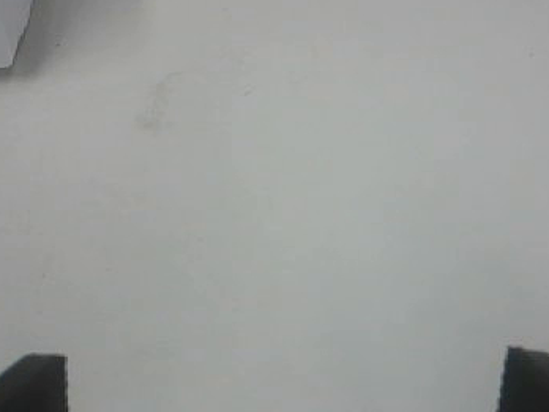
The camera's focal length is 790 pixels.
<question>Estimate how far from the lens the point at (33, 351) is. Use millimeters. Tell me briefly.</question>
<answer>400 mm from the camera.</answer>
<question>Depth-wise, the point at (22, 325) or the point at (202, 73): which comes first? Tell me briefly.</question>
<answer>Should be the point at (22, 325).</answer>
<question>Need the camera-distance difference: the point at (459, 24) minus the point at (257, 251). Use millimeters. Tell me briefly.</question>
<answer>Roughly 127 mm.</answer>
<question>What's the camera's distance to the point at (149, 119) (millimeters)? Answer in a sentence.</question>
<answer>The camera is 502 mm from the point at (149, 119).</answer>
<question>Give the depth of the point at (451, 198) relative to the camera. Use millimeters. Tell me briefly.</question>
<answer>Maybe 462 mm.</answer>
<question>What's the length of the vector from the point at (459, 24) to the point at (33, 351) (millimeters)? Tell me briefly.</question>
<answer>About 364 mm apart.</answer>
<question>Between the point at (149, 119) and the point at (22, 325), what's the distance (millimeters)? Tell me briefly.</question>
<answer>~158 mm</answer>
